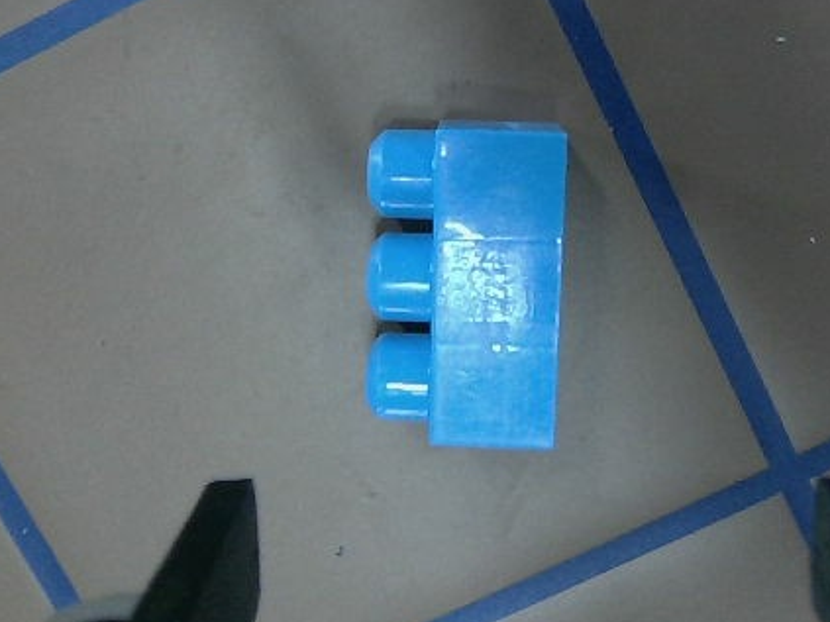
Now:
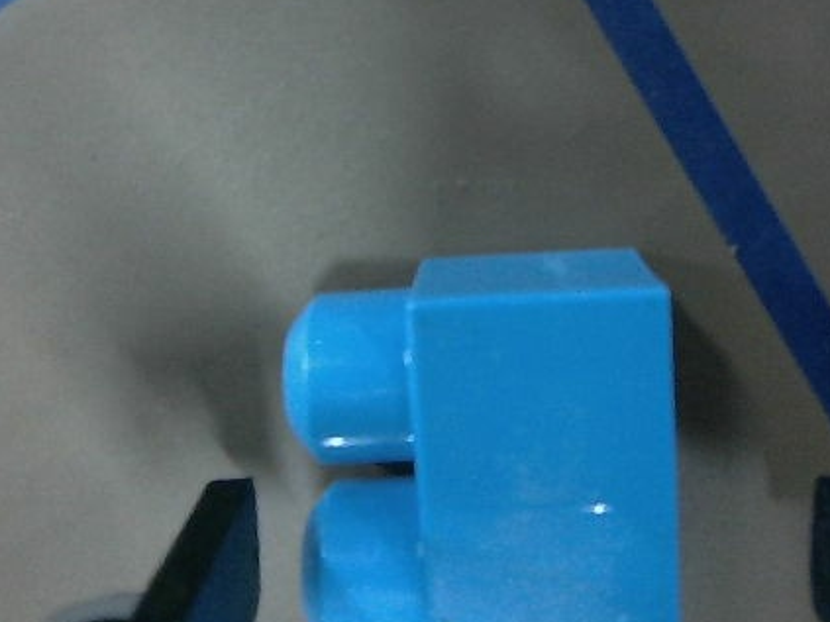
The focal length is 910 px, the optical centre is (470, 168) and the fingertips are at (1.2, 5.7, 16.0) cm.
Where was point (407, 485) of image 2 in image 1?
[425, 234]
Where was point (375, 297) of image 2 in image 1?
[419, 132]
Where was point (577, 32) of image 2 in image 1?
[536, 1]
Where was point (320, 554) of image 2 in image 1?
[380, 262]
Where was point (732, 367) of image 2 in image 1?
[605, 193]
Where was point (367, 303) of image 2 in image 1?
[415, 134]
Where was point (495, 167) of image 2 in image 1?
[485, 72]
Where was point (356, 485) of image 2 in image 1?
[399, 233]
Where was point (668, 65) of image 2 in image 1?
[583, 24]
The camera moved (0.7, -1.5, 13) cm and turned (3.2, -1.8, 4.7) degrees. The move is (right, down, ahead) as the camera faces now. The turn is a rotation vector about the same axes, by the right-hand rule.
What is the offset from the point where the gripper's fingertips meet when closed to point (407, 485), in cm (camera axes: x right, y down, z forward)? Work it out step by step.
Match in image 1: (425, 234)
Lens distortion: small
With the camera's turn undone = (425, 234) rotated by (-3.2, 1.8, -4.7) degrees = (461, 288)
Parallax in y = 288 − 485 = -197 px
Pixels from centre = 288 − 168 = 120 px
Depth = (focal length × move down − pixels from centre × move ahead) / parallax = (910 × (-1.5) − 120 × 13) / (-197) = (-1365 − 1560) / (-197) = -2925 / (-197) = 14.8 cm
Right of the camera = (x − centre x) × depth / focal length = (407 − 470) × 14.8 / 910 = -1.0 cm
Down from the camera = (y − centre y) × depth / focal length = (485 − 168) × 14.8 / 910 = 5.2 cm
Offset = (right, down, depth) − fingertips = (-1.0, 5.2, 14.8) − (1.2, 5.7, 16.0) = (-2.2, -0.5, -1.2) cm
Between the fingers? maybe
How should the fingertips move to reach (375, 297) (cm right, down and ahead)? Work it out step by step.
Match in image 1: (419, 132)
Lens distortion: small
With the camera's turn undone = (419, 132) rotated by (-3.2, 1.8, -4.7) degrees = (447, 186)
Parallax in y = 186 − 297 = -111 px
Pixels from centre = 186 − 168 = 18 px
Depth = (focal length × move down − pixels from centre × move ahead) / parallax = (910 × (-1.5) − 18 × 13) / (-111) = (-1365 − 234) / (-111) = -1599 / (-111) = 14.4 cm
Right of the camera = (x − centre x) × depth / focal length = (375 − 470) × 14.4 / 910 = -1.5 cm
Down from the camera = (y − centre y) × depth / focal length = (297 − 168) × 14.4 / 910 = 2.0 cm
Offset = (right, down, depth) − fingertips = (-1.5, 2.0, 14.4) − (1.2, 5.7, 16.0) = (-2.7, -3.7, -1.6) cm
Between the fingers? no
